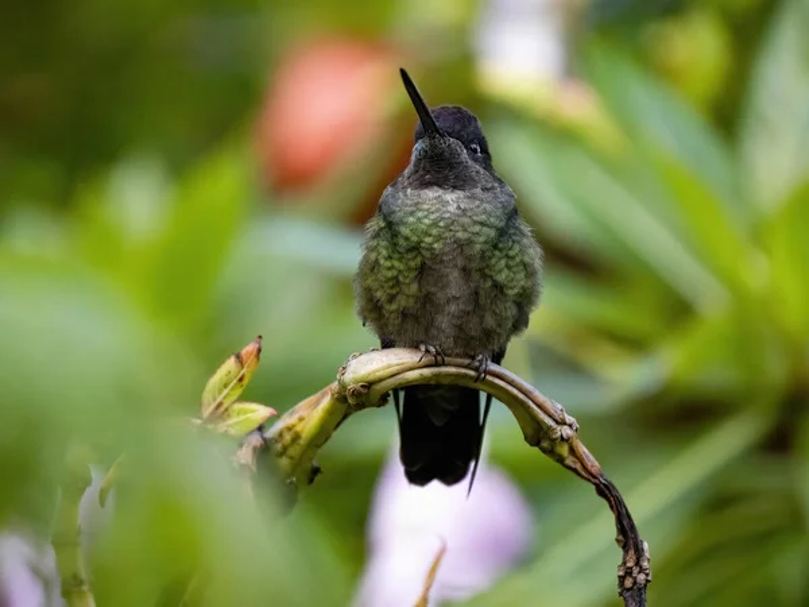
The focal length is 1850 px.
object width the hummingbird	4.8 cm.
